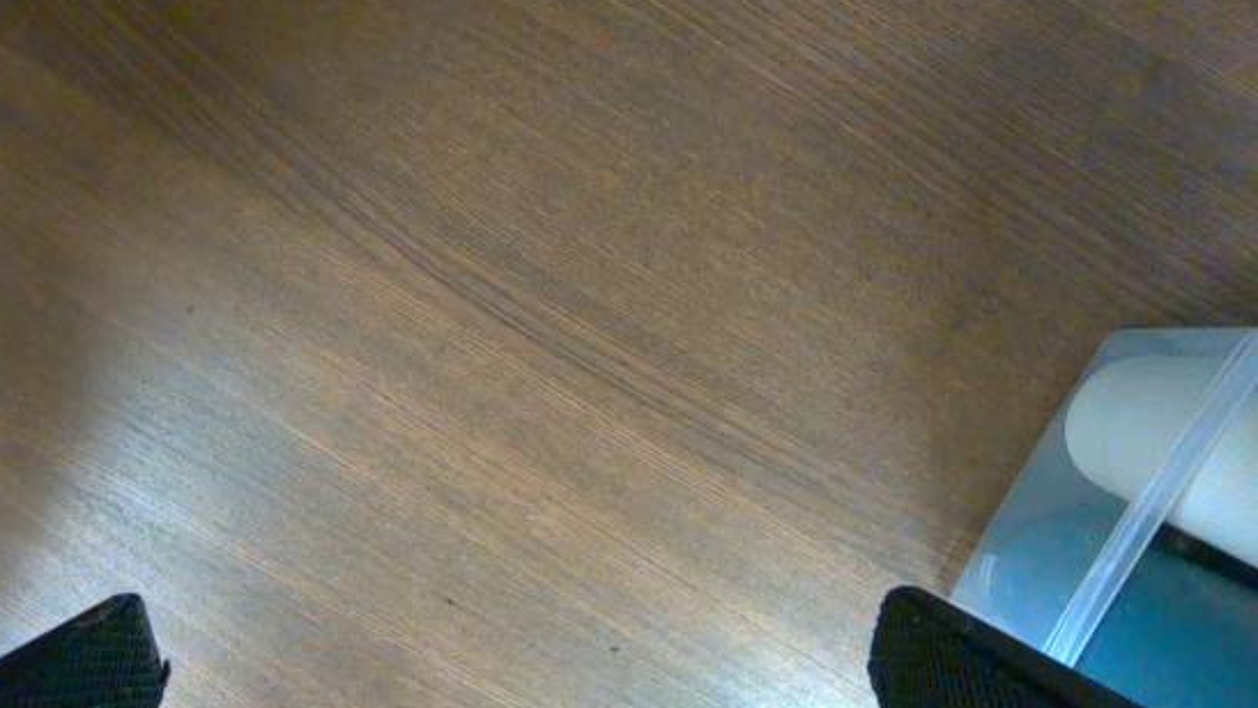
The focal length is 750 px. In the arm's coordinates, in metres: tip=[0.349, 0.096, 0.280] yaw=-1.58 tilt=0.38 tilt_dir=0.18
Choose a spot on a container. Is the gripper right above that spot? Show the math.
Container: pixel (1132, 467)
Where the gripper would land: (563, 387)
Error right in the image ~ 0.221 m
Error up in the image ~ -0.019 m
Image right, in the arm's axes = (cos(yaw), sin(yaw)) = (cos(-1.58), sin(-1.58)) = (-0.009, -1.000)
Image up, in the arm's axes = (-sin(yaw), cos(yaw)) = (1.000, -0.009)
Move = error right * image right + error up * image up = 0.221 * (-0.009, -1.000) + (-0.019) * (1.000, -0.009) = (-0.021, -0.221) m
Goal = tip + move = (0.349, 0.096) + (-0.021, -0.221) = (0.328, -0.125) m
Distance to move = sqrt((-0.021)**2 + (-0.221)**2) = 0.222 m
Lined up (within 0.02 m)? 0.222 >= 0.02, so no
